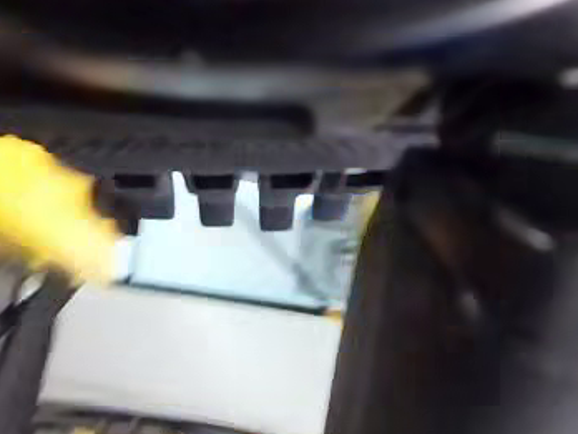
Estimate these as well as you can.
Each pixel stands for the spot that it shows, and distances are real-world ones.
[request] Now find how far the spot at (128, 178) is from the spot at (296, 162).
[reply] ~36 millimetres.
[request] Now find how far the spot at (107, 178) is from the spot at (133, 155).
[reply] ~22 millimetres.
[request] Now find how far the spot at (113, 82) is from the spot at (22, 90).
[reply] ~10 millimetres.
[request] What's the range from the camera to the spot at (133, 155)?
[reply] ~77 millimetres.
